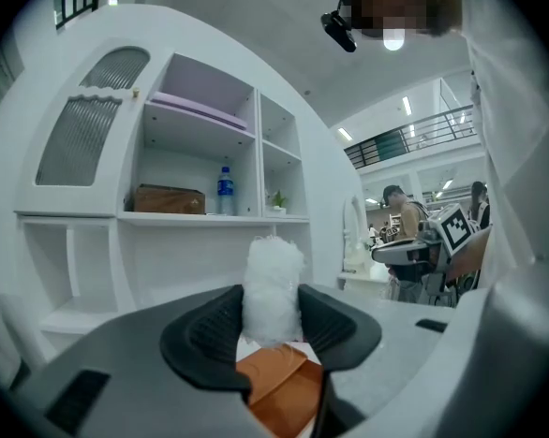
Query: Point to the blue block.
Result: Not in the image
